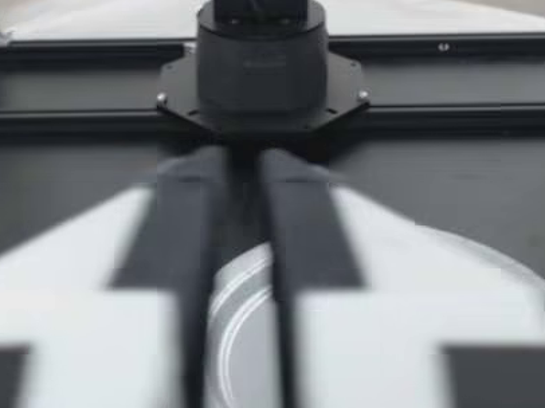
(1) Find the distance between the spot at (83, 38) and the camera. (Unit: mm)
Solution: 986
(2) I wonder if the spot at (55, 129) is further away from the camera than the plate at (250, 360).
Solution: Yes
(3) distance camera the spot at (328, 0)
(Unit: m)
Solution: 1.111
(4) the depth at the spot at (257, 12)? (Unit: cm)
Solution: 75.4
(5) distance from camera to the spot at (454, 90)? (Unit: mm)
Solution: 879
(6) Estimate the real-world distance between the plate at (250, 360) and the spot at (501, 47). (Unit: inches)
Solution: 22.3
